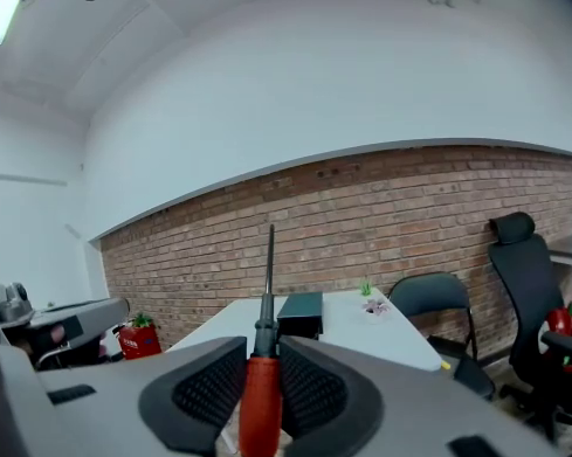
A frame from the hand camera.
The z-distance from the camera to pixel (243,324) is 62.6 centimetres.
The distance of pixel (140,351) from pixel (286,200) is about 162.8 centimetres.
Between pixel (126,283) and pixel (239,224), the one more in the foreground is pixel (239,224).
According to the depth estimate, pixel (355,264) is 86.1 centimetres from the camera.
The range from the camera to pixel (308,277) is 90.2 centimetres.
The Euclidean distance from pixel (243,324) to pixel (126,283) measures 143.6 centimetres.
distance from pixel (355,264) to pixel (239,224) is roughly 66.2 centimetres
